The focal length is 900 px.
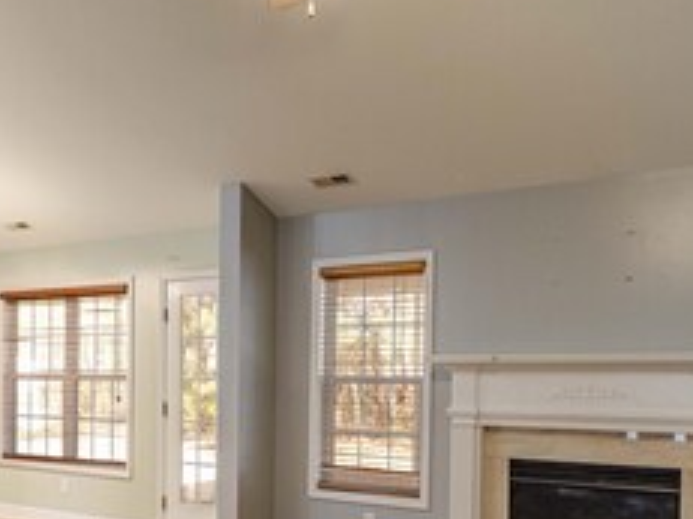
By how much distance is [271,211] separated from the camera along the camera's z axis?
6.54 metres

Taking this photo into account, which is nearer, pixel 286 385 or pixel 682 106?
pixel 682 106

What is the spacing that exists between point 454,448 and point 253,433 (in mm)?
1413

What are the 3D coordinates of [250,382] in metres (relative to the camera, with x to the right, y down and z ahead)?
(-0.67, 0.86, 6.20)

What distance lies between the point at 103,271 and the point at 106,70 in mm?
2804

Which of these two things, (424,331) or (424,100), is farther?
(424,331)

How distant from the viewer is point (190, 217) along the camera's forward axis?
6.92 m

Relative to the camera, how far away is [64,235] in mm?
7582

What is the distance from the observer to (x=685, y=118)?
196 inches

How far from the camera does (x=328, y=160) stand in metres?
5.79

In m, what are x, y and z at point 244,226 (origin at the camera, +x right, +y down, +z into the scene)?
(-0.72, -0.21, 6.27)

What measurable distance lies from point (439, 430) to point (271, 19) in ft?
9.11

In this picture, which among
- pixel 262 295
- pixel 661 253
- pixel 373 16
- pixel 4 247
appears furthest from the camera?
pixel 4 247

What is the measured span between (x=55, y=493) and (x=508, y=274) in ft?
14.5

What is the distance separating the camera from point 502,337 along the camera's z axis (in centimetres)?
575

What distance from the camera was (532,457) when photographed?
216 inches

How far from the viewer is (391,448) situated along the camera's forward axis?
6053 millimetres

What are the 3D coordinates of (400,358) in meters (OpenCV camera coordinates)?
(0.34, 0.67, 6.12)

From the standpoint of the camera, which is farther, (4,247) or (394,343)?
(4,247)

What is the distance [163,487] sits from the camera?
696 cm

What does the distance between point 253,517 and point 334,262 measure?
1.87m

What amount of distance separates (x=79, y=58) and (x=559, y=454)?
3.53 meters

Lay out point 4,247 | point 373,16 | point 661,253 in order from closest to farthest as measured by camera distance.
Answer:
point 373,16, point 661,253, point 4,247
